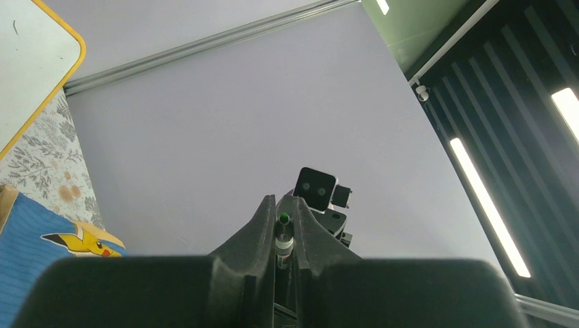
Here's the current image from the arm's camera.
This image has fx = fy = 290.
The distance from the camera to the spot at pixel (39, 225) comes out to 0.49 m.
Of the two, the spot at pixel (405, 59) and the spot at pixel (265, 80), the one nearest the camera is the spot at pixel (265, 80).
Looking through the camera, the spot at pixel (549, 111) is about 1.56 m away.
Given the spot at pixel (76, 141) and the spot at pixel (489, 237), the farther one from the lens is the spot at pixel (489, 237).
